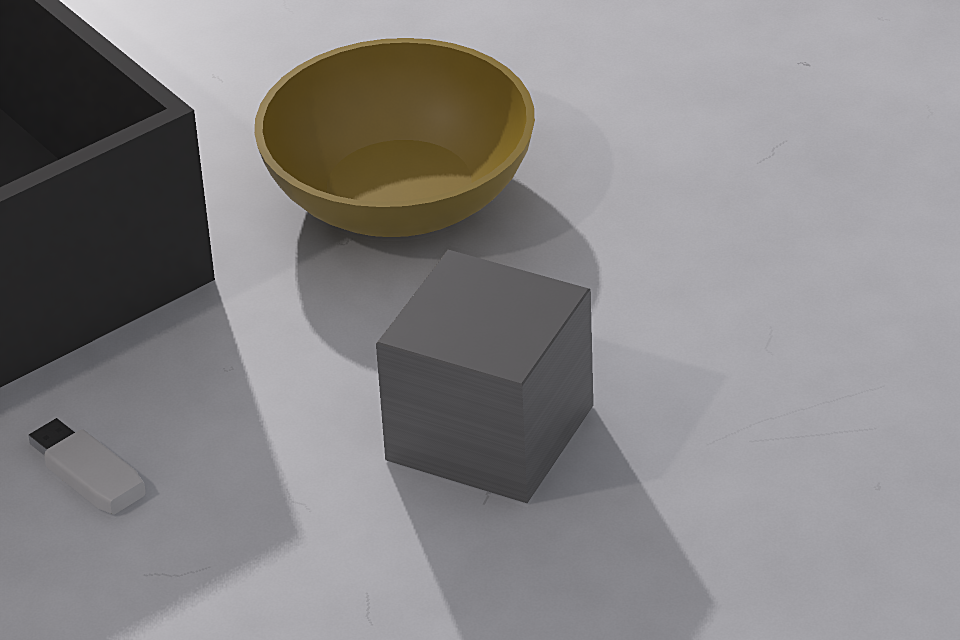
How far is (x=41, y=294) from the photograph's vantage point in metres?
1.103

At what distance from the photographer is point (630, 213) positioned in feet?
3.844

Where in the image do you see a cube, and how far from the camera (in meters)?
(486, 375), 1.029 meters

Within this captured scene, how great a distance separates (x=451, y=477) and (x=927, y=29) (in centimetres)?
30.6

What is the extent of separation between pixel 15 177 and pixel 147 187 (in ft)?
0.349

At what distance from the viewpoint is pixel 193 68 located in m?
1.251

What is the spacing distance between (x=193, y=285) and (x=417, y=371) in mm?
136

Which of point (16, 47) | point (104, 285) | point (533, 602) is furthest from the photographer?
point (16, 47)

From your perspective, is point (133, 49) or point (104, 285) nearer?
point (104, 285)

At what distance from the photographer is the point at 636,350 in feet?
3.655

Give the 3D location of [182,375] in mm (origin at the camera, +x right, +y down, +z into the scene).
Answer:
(-102, 19, 1114)

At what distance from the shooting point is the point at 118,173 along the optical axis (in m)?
1.097

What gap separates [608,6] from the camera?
1271mm

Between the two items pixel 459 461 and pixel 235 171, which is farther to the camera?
pixel 235 171

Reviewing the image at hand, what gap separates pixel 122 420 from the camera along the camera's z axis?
3.601 ft

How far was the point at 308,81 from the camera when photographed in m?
1.194

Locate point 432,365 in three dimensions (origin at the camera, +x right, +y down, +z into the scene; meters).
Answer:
(-0.015, 0.015, 1.037)

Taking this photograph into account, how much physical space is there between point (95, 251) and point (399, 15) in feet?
0.703
